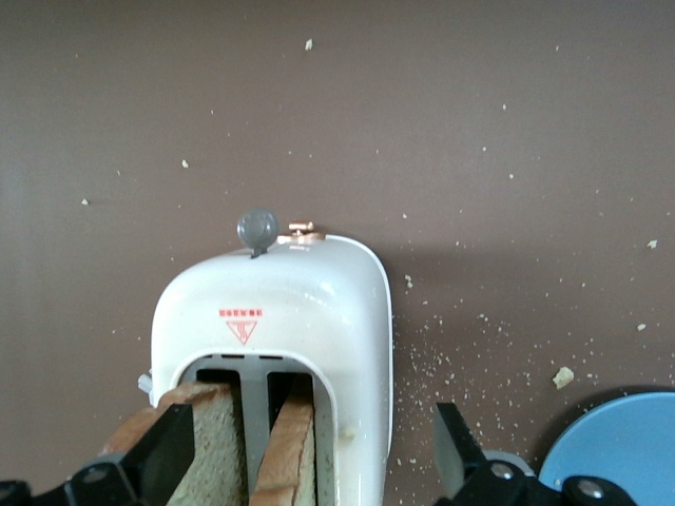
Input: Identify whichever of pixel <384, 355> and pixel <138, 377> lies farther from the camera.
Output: pixel <138, 377>
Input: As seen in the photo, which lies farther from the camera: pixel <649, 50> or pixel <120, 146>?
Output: pixel <120, 146>
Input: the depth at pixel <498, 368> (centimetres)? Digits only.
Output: 36.1
